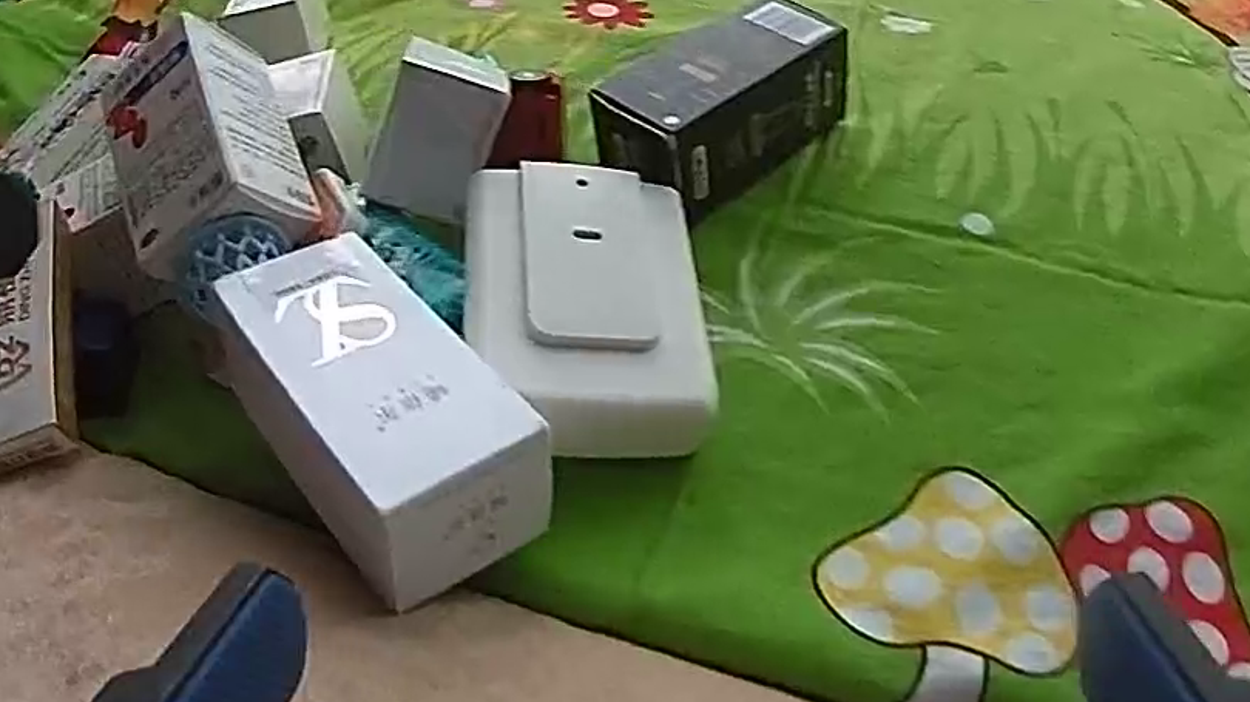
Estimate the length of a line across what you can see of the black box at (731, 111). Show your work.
Physical size ≈ 5.5 cm
Opposite edges: (685, 29), (768, 175)
Size in pixels = √((768 - 685)² + (175 - 29)²) = 168 px
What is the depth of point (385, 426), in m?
0.18
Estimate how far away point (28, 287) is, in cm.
22.0
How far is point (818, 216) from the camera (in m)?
0.30
